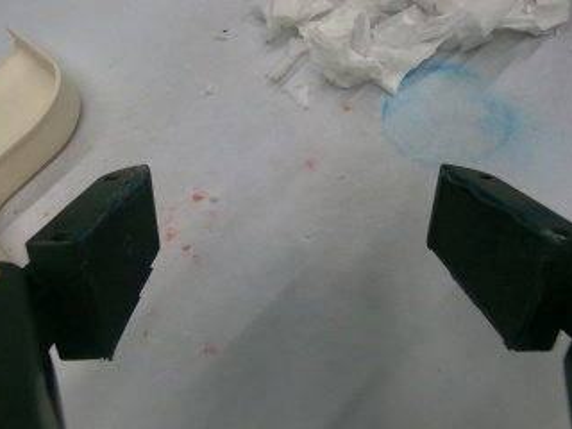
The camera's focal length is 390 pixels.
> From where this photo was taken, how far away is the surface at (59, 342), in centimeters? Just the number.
7.2
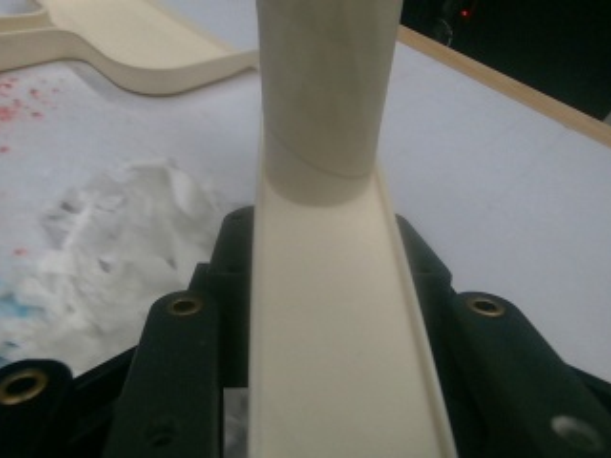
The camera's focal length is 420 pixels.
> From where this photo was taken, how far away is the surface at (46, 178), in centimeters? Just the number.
18.3
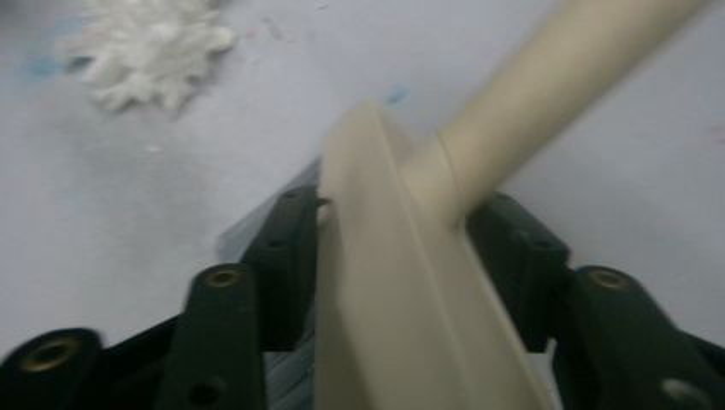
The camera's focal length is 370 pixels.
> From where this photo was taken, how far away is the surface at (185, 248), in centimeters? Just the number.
16.9
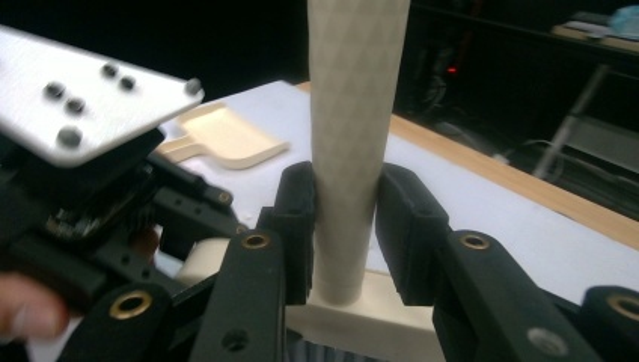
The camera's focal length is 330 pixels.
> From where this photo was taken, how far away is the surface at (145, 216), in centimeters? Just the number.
16.0
